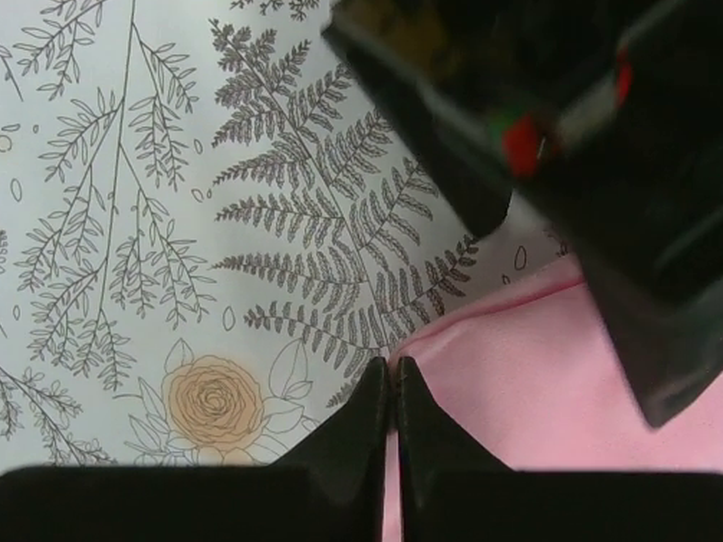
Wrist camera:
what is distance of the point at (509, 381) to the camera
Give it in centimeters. Somewhere near 19.6 centimetres.
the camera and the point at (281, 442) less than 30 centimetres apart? Yes.
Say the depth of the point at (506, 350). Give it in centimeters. Roughly 19.5 centimetres from the viewpoint.
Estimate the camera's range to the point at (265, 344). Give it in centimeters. It's roughly 21.4 centimetres from the lens.
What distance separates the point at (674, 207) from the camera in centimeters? 6.3 centimetres.
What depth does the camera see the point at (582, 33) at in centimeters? Roughly 6.9 centimetres from the viewpoint.
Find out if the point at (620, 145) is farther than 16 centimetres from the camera No.
